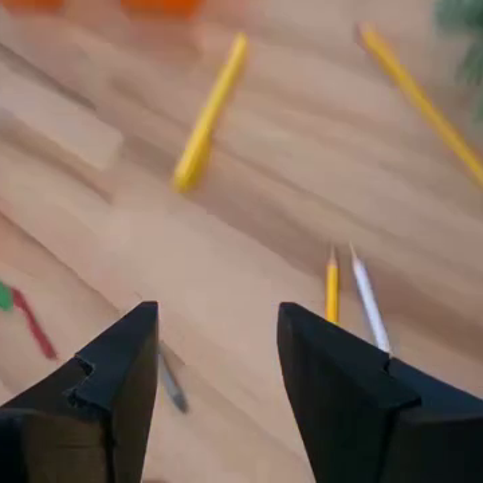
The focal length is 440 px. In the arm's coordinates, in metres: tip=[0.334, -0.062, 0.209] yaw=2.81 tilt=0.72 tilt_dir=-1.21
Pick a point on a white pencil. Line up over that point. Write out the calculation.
White pencil: pixel (365, 290)
Where the gripper would land: (353, 319)
Offset right in the image ~ 0.009 m
Offset up in the image ~ 0.019 m
Image right, in the arm's axes = (cos(yaw), sin(yaw)) = (cos(2.81), sin(2.81)) = (-0.946, 0.326)
Image up, in the arm's axes = (-sin(yaw), cos(yaw)) = (-0.326, -0.946)
Move = offset right * image right + offset up * image up = 0.009 * (-0.946, 0.326) + 0.019 * (-0.326, -0.946) = (-0.015, -0.015) m
Target = tip + move = (0.334, -0.062) + (-0.015, -0.015) = (0.319, -0.077) m
Distance to move = sqrt((-0.015)**2 + (-0.015)**2) = 0.021 m
Lined up already (within 0.02 m)? 0.021 >= 0.02, so no
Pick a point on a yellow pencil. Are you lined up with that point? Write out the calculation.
Yellow pencil: pixel (192, 160)
Where the gripper would land: (353, 319)
Offset right in the image ~ -0.113 m
Offset up in the image ~ 0.127 m
Image right, in the arm's axes = (cos(yaw), sin(yaw)) = (cos(2.81), sin(2.81)) = (-0.946, 0.326)
Image up, in the arm's axes = (-sin(yaw), cos(yaw)) = (-0.326, -0.946)
Move = offset right * image right + offset up * image up = -0.113 * (-0.946, 0.326) + 0.127 * (-0.326, -0.946) = (0.065, -0.157) m
Target = tip + move = (0.334, -0.062) + (0.065, -0.157) = (0.399, -0.219) m
Distance to move = sqrt(0.065**2 + (-0.157)**2) = 0.170 m
Lined up (within 0.02 m)? 0.170 >= 0.02, so no
